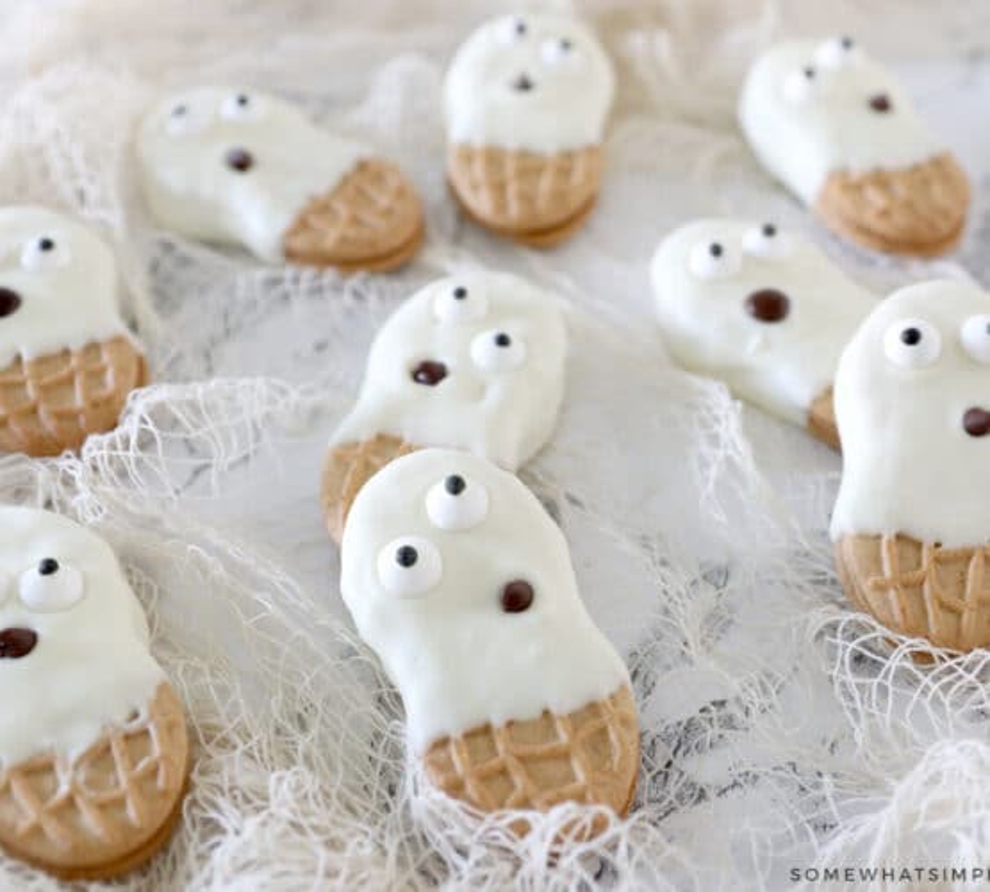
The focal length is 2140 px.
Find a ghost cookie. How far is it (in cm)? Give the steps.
Location: (487, 639)
Endpoints: (391, 464), (619, 814)
Size in pixels = √((619 - 391)² + (814 - 464)²) = 418 px
Actual size ≈ 6.1 cm
Depth = focal length × actual size / size in pixels = 2140 × 6.1 / 418 = 31.2 cm
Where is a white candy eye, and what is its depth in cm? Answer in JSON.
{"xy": [409, 566], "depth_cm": 31.3}
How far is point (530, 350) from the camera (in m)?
0.354
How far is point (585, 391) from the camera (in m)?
0.367
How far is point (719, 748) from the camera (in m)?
0.321
